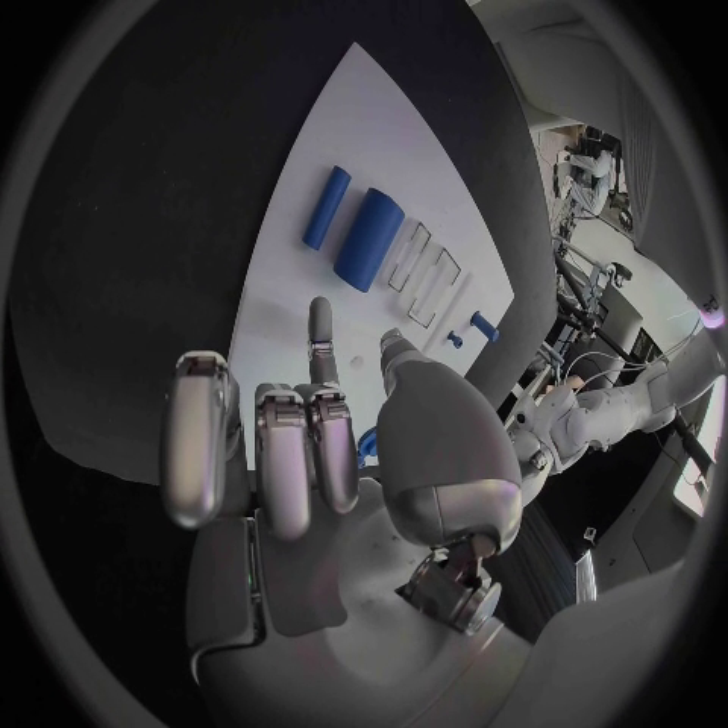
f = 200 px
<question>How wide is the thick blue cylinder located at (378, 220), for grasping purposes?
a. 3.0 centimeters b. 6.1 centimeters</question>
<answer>a</answer>
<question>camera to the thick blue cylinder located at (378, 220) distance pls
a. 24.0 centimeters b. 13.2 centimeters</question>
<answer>b</answer>
